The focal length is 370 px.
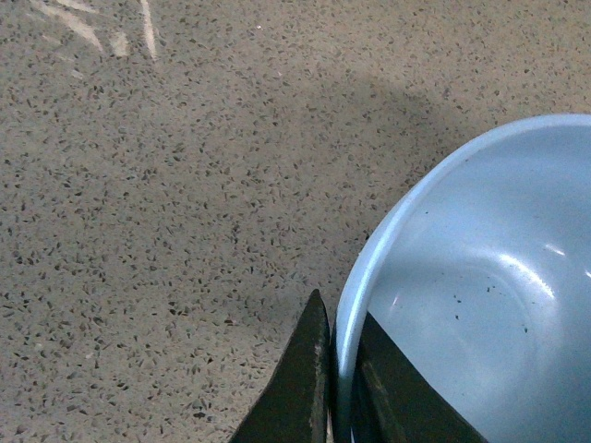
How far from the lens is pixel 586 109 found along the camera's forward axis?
0.683ft

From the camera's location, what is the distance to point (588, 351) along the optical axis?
0.13 metres

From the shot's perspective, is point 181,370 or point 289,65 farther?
point 289,65

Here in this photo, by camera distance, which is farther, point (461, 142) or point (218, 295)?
point (461, 142)

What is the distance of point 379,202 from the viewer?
17.4cm

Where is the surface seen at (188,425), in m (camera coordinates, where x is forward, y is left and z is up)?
(0.140, 0.041, -0.076)

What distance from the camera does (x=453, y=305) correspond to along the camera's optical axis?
133 mm

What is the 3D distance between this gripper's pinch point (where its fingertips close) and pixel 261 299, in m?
0.06

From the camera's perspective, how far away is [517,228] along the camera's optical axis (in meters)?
0.13

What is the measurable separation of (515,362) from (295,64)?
0.16 meters

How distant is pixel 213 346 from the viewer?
14.8 centimetres

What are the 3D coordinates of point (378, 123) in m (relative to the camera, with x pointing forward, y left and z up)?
(0.183, -0.041, 0.052)

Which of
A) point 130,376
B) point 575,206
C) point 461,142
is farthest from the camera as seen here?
point 461,142

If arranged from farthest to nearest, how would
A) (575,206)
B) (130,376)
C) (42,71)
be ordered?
(42,71) > (130,376) > (575,206)

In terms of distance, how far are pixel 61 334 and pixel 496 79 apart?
0.799ft

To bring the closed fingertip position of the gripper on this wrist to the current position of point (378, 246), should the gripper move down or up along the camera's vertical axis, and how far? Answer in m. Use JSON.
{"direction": "up", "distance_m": 0.017}

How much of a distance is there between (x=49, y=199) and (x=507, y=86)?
235mm

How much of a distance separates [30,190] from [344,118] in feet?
0.47

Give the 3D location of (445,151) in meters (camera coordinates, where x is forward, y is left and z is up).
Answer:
(0.186, -0.076, 0.038)

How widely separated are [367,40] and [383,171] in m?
0.07

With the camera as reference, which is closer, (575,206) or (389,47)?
(575,206)

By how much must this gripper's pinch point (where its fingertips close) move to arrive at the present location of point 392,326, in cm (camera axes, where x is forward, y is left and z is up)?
(2.5, -2.5, -1.3)

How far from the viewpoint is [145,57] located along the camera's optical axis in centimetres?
17.1

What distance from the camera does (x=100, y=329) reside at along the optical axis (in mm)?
142

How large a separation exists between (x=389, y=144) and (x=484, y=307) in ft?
0.29

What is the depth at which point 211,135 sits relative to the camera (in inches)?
6.59

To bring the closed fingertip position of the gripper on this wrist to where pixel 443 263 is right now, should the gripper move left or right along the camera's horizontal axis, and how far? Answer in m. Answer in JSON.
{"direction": "right", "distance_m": 0.044}
